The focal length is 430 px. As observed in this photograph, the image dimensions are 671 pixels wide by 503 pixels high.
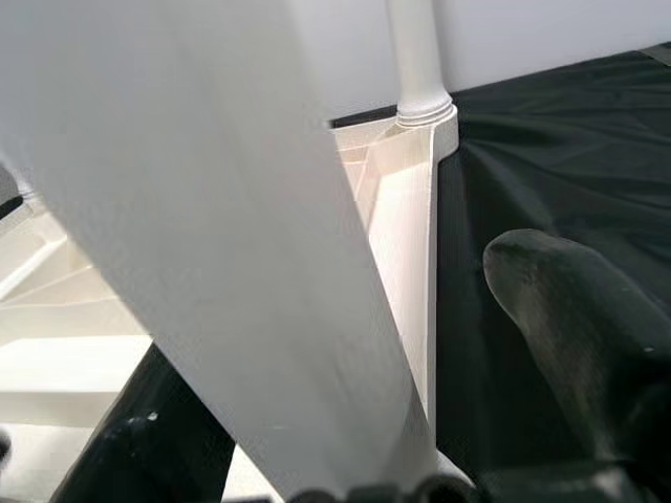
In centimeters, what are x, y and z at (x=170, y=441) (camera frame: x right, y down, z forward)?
(-2.5, 2.9, 6.3)

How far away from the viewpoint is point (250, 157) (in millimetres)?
63

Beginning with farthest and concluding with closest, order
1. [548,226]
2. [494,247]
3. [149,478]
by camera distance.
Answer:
1. [548,226]
2. [494,247]
3. [149,478]

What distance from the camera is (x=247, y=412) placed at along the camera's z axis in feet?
0.217

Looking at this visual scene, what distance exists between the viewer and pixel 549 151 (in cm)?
41.8

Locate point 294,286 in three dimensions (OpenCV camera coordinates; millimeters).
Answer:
(-7, 6, 69)

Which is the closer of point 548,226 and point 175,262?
point 175,262

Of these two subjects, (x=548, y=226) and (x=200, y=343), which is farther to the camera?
(x=548, y=226)

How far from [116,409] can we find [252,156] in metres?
0.044

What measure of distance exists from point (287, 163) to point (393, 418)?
0.159 feet

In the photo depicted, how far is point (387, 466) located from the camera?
0.077 m

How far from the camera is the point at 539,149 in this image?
42.7 centimetres

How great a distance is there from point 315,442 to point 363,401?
0.010 m

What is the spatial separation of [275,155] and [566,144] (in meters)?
0.435

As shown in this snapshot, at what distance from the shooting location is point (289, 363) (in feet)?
0.213

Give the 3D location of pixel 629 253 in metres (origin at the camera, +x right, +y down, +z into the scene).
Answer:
(0.196, 0.004, 0.282)

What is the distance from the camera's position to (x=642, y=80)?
1.564 ft

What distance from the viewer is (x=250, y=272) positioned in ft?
0.222

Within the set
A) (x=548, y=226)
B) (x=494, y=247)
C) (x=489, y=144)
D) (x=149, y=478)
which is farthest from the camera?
(x=489, y=144)

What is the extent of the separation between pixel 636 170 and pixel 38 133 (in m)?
0.421

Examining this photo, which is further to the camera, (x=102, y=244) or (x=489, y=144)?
(x=489, y=144)

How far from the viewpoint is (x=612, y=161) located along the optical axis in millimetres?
374

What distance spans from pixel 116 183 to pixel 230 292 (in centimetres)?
2.3
